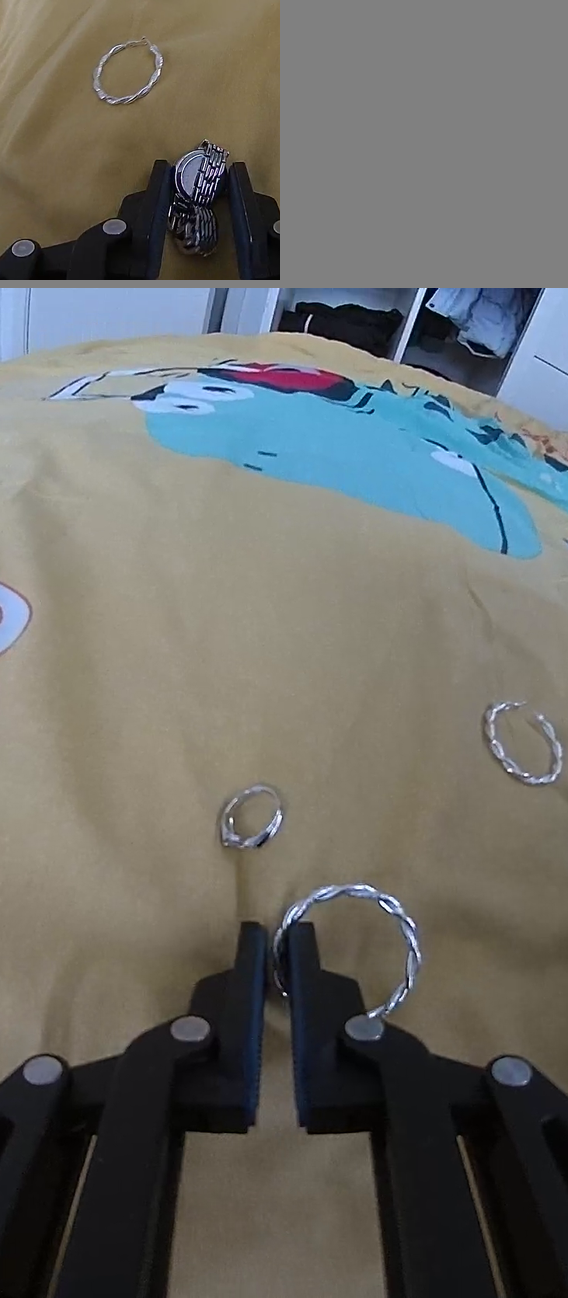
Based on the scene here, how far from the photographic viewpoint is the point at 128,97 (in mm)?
150

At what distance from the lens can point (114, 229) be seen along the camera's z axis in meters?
0.08

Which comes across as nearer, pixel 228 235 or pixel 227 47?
pixel 228 235

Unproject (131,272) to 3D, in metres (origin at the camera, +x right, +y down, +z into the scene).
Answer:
(-0.003, 0.034, 0.072)

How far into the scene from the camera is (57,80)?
17.7 cm

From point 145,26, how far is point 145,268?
134 millimetres

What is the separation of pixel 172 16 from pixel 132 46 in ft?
0.09

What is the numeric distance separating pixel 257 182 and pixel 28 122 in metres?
0.13

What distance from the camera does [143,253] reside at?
0.251 feet

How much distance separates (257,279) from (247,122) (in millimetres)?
72

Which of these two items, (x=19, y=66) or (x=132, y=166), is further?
(x=19, y=66)

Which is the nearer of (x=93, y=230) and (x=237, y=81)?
(x=93, y=230)

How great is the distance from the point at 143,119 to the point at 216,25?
62 millimetres

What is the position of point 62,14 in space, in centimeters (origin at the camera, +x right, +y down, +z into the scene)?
(-6.1, -8.9, 20.5)

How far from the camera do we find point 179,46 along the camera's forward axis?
0.15m

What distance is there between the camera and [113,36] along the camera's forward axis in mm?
172

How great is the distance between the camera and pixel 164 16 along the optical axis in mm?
162

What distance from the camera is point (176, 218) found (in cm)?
11.2

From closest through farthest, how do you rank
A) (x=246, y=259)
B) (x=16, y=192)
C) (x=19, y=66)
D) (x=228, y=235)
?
(x=246, y=259)
(x=228, y=235)
(x=16, y=192)
(x=19, y=66)

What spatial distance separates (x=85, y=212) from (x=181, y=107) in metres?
0.07

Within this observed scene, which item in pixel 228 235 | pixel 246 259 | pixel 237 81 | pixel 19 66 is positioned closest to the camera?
pixel 246 259

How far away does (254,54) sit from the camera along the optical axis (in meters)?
0.13

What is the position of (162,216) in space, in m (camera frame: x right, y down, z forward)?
(0.007, 0.024, 0.092)
